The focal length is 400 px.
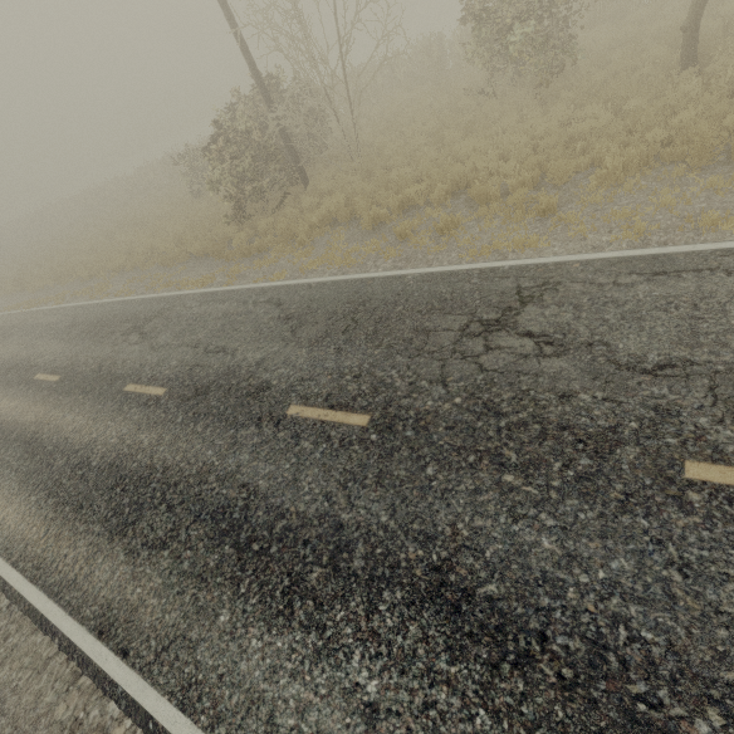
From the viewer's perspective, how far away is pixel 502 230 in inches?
311

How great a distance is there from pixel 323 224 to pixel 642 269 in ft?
28.4

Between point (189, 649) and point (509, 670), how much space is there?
3392mm

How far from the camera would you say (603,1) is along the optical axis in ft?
45.6

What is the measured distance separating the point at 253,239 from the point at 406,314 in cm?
873

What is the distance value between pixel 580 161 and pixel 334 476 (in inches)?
327

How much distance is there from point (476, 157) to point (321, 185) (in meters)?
5.51

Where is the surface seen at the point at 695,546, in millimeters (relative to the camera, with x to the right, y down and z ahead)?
(2680, 1456, 3226)

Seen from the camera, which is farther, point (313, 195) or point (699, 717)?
point (313, 195)

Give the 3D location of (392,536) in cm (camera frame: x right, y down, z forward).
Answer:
(28, 181, 433)

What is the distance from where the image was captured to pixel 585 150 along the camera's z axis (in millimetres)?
9176

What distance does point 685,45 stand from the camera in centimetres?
889

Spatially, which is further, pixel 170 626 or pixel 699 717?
pixel 170 626

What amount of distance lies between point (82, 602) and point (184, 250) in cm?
1234

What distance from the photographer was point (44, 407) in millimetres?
10122

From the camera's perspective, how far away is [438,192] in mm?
9809

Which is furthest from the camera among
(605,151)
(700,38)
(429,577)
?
(700,38)

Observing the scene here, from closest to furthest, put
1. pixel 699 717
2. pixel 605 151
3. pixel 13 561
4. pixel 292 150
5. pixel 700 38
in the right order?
1. pixel 699 717
2. pixel 13 561
3. pixel 605 151
4. pixel 700 38
5. pixel 292 150

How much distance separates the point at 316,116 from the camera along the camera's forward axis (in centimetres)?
1661

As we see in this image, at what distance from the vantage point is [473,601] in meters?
3.62

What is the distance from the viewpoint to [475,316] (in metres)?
6.22

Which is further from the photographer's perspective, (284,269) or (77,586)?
(284,269)

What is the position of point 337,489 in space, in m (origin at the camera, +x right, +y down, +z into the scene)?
(-0.36, 1.51, 5.01)
